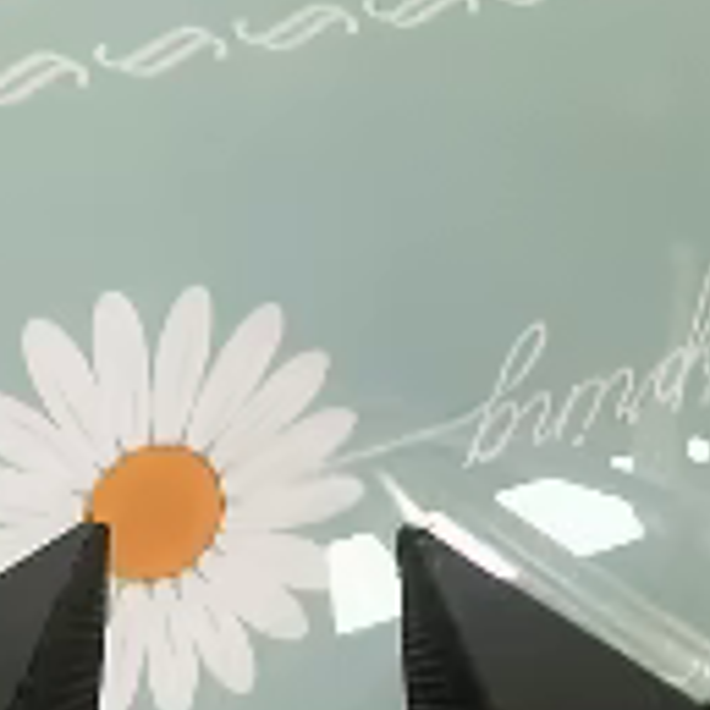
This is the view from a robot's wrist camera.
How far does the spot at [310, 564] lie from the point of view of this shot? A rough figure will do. 360 millimetres.
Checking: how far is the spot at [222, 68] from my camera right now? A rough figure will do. 310 millimetres.
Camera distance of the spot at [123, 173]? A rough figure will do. 305 millimetres.
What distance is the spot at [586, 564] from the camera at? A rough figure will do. 406 millimetres.
